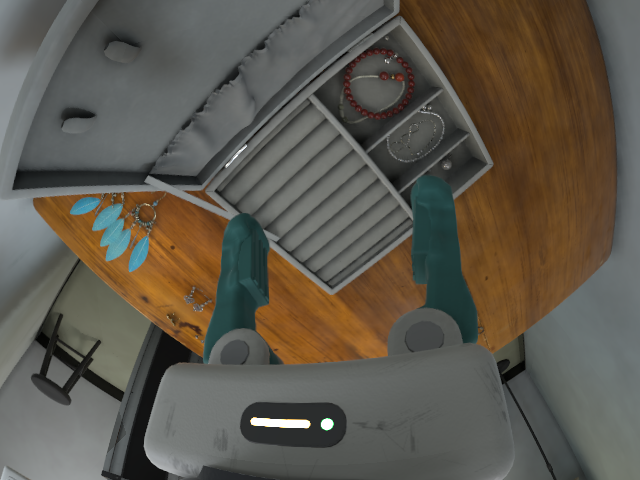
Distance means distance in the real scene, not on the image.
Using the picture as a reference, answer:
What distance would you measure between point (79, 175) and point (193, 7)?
4.42 inches

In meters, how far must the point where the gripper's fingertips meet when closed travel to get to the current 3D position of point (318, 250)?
0.189

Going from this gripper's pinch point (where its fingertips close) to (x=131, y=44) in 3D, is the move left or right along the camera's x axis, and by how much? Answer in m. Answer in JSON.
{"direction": "left", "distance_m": 0.092}

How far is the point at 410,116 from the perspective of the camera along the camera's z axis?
244 millimetres

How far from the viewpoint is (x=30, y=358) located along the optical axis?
110.7cm

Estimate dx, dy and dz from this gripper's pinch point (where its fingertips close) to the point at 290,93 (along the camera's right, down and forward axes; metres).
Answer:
(-0.031, -0.109, 0.090)

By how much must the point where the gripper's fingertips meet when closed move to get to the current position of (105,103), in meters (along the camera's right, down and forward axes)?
(-0.116, -0.059, -0.017)

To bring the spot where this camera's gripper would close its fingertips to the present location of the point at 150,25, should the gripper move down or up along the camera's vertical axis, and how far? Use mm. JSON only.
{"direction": "up", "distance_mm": 86}

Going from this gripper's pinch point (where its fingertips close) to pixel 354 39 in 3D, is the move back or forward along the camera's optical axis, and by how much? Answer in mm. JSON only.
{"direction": "forward", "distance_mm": 71}

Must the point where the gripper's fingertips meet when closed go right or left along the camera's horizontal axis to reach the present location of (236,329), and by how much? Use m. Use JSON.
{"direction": "left", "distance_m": 0.031}

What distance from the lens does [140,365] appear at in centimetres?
66.3

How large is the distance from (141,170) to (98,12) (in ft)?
0.418

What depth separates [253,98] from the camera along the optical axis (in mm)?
195

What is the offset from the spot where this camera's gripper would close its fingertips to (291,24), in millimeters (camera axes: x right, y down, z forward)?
(-25, -130, 28)

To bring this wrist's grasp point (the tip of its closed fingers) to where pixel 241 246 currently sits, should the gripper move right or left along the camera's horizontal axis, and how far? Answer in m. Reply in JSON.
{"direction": "left", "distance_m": 0.038}

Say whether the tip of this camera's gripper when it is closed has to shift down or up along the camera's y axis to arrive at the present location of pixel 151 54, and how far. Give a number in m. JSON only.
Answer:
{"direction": "up", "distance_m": 0.080}

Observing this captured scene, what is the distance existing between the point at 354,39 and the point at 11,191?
25.2 centimetres

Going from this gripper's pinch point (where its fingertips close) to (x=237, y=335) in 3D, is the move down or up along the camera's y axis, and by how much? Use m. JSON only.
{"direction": "down", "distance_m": 0.038}

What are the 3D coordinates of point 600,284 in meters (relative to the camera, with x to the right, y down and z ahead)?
(0.832, 0.132, 0.552)

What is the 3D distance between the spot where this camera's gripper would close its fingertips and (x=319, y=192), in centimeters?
15.4
